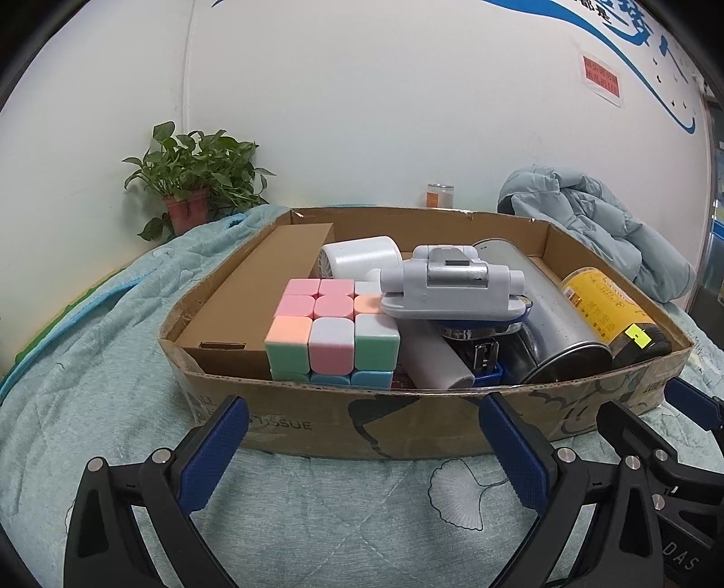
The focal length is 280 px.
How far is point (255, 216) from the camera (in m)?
0.614
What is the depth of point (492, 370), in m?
0.147
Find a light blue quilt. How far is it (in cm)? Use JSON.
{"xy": [316, 511], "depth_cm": 12.7}
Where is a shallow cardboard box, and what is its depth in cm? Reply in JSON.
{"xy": [407, 415], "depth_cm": 12.5}
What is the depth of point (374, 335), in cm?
11.5
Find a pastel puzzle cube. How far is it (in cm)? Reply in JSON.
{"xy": [332, 332], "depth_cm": 11.7}
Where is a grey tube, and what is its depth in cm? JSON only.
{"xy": [434, 357], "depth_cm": 14.0}
